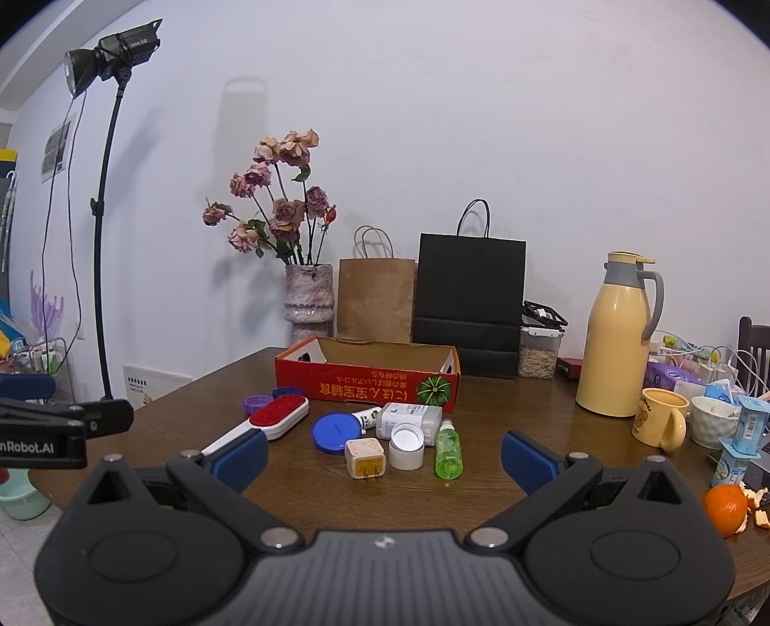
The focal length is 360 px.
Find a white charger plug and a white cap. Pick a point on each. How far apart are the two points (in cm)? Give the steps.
White charger plug: pixel (364, 457), depth: about 39.0 cm
White cap: pixel (407, 445), depth: about 42.3 cm
Offset in the image plane: about 5.0 cm
Depth offset = 42.3 - 39.0 = 3.3 cm
Straight-line distance = sqrt(offset in the image plane^2 + depth offset^2) = sqrt(5.0^2 + 3.3^2) = 6.0 cm
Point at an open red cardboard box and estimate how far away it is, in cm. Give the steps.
Pixel: (365, 383)
Opposite edges: (274, 363), (460, 380)
Apparent size = sqrt((460 - 274)^2 + (380 - 363)^2) = 187 px
Actual size: about 32.8 cm
Distance = focal length * actual size / apparent size = 360 * 32.8 / 187 = 63.1 cm
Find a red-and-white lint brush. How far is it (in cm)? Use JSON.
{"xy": [269, 421], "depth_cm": 46.9}
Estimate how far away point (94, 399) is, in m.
1.303
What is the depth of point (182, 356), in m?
1.133
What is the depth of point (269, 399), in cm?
57.1
